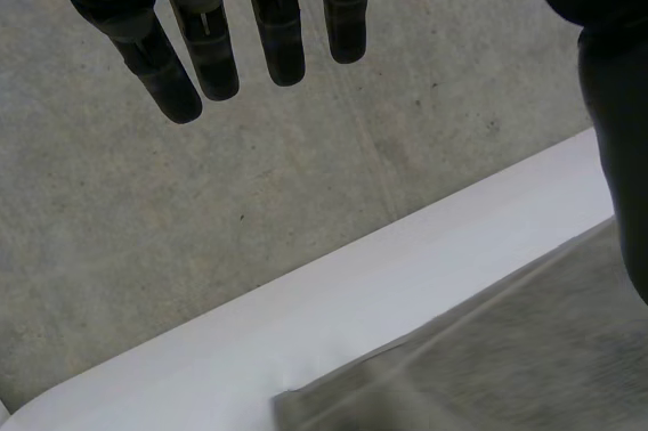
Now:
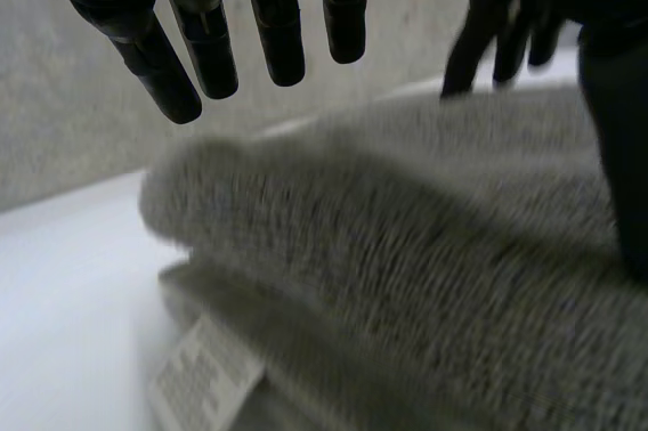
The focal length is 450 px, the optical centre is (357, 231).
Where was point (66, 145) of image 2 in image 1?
[310, 221]
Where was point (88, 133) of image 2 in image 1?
[325, 210]
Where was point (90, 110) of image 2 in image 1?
[326, 190]
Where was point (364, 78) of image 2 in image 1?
[545, 129]
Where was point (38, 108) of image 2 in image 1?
[290, 194]
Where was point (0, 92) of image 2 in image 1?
[266, 186]
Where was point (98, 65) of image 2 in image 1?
[331, 153]
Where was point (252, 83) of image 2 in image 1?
[449, 149]
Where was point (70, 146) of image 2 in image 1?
[312, 222]
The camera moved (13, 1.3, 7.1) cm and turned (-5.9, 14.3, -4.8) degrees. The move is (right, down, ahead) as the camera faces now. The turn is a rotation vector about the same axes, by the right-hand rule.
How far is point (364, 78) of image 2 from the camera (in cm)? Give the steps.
Same point in image 1: (545, 129)
Lens distortion: small
Corrected for the turn = (545, 129) rotated by (5.9, -14.3, 4.8) degrees = (436, 99)
Parallax in x = 436 - 364 = 72 px
Pixels from centre = 436 - 357 = 79 px
Depth = (focal length * move right - pixels from centre * move ahead) / parallax = (450 * 13 - 79 * 7.1) / 72 = (5850 - 560.9) / 72 = 5289.1 / 72 = 73.5 cm
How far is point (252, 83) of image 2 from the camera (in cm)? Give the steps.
Same point in image 1: (449, 149)
Lens distortion: small
Corrected for the turn = (449, 149) rotated by (5.9, -14.3, 4.8) degrees = (345, 106)
Parallax in x = 345 - 252 = 93 px
Pixels from centre = 345 - 357 = -12 px
Depth = (focal length * move right - pixels from centre * move ahead) / parallax = (450 * 13 - (-12) * 7.1) / 93 = (5850 - (-85.2)) / 93 = 5935.2 / 93 = 63.8 cm
